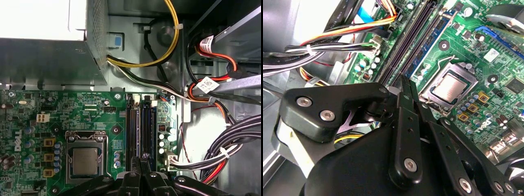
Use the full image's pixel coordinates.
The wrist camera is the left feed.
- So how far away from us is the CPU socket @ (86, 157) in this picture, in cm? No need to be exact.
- Maybe 20 cm.
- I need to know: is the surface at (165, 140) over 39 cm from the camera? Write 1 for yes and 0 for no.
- 0
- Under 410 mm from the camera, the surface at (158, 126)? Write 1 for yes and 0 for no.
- 1
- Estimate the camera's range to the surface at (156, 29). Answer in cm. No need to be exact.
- It's 23 cm away.
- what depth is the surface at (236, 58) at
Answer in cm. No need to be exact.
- 21 cm.
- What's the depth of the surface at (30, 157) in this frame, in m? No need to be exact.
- Depth: 0.20 m.
